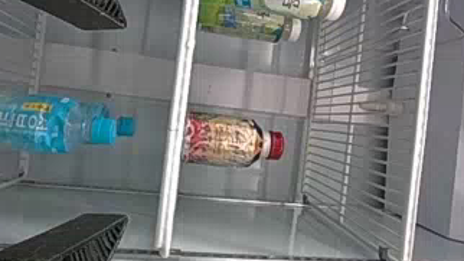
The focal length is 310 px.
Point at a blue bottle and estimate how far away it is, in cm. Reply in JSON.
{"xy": [42, 123], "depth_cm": 32.5}
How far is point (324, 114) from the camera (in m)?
0.632
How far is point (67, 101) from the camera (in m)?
0.345
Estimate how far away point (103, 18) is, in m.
0.164
